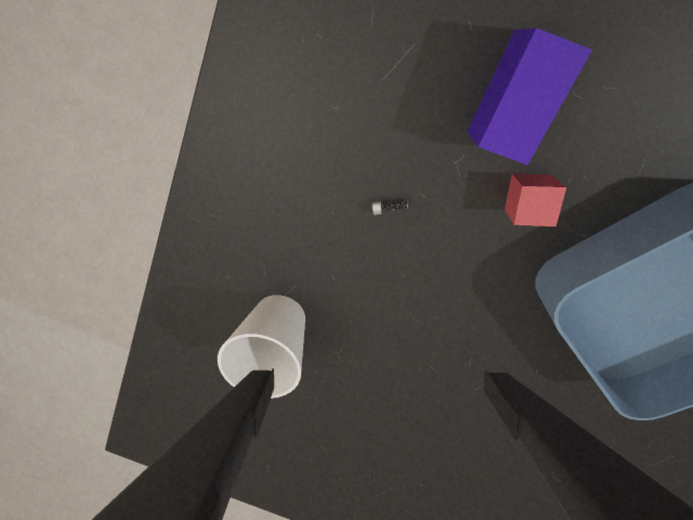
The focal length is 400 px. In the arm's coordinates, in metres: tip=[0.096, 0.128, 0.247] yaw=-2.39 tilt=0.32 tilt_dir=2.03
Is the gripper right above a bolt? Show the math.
Bolt: at (389, 206)
Going straight down, the gripper lands at: (390, 161)
Gap right in the image: about 0.002 m
Gap up in the image: about -0.040 m
Image right, in the arm's axes = (cos(yaw), sin(yaw)) = (cos(-2.39), sin(-2.39)) = (-0.731, -0.683)
Image up, in the arm's axes = (-sin(yaw), cos(yaw)) = (0.683, -0.731)
Move = gap right * image right + gap up * image up = 0.002 * (-0.731, -0.683) + (-0.040) * (0.683, -0.731) = (-0.029, 0.028) m
Target = tip + move = (0.096, 0.128) + (-0.029, 0.028) = (0.067, 0.156) m
Distance to move = sqrt((-0.029)^2 + 0.028^2) = 0.040 m
Lined up (within 0.02 m)? 0.040 >= 0.02, so no
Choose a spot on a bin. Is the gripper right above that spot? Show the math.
Bin: at (631, 307)
Going straight down, the gripper lands at: (390, 161)
Gap right in the image: about 0.252 m
Gap up in the image: about -0.138 m
Image right, in the arm's axes = (cos(yaw), sin(yaw)) = (cos(-2.39), sin(-2.39)) = (-0.731, -0.683)
Image up, in the arm's axes = (-sin(yaw), cos(yaw)) = (0.683, -0.731)
Move = gap right * image right + gap up * image up = 0.252 * (-0.731, -0.683) + (-0.138) * (0.683, -0.731) = (-0.278, -0.071) m
Target = tip + move = (0.096, 0.128) + (-0.278, -0.071) = (-0.182, 0.057) m
Distance to move = sqrt((-0.278)^2 + (-0.071)^2) = 0.287 m
Lined up (within 0.02 m)? 0.287 >= 0.02, so no
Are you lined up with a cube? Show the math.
Cube: at (534, 199)
Going straight down, the gripper lands at: (390, 161)
Gap right in the image: about 0.121 m
Gap up in the image: about -0.019 m
Image right, in the arm's axes = (cos(yaw), sin(yaw)) = (cos(-2.39), sin(-2.39)) = (-0.731, -0.683)
Image up, in the arm's axes = (-sin(yaw), cos(yaw)) = (0.683, -0.731)
Move = gap right * image right + gap up * image up = 0.121 * (-0.731, -0.683) + (-0.019) * (0.683, -0.731) = (-0.101, -0.069) m
Target = tip + move = (0.096, 0.128) + (-0.101, -0.069) = (-0.005, 0.059) m
Distance to move = sqrt((-0.101)^2 + (-0.069)^2) = 0.122 m
Lined up (within 0.02 m)? 0.122 >= 0.02, so no
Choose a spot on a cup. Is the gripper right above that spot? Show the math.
Cup: at (263, 353)
Going straight down, the gripper lands at: (390, 161)
Gap right in the image: about -0.127 m
Gap up in the image: about -0.212 m
Image right, in the arm's axes = (cos(yaw), sin(yaw)) = (cos(-2.39), sin(-2.39)) = (-0.731, -0.683)
Image up, in the arm's axes = (-sin(yaw), cos(yaw)) = (0.683, -0.731)
Move = gap right * image right + gap up * image up = -0.127 * (-0.731, -0.683) + (-0.212) * (0.683, -0.731) = (-0.052, 0.242) m
Target = tip + move = (0.096, 0.128) + (-0.052, 0.242) = (0.044, 0.370) m
Distance to move = sqrt((-0.052)^2 + 0.242^2) = 0.248 m
Lined up (within 0.02 m)? 0.248 >= 0.02, so no
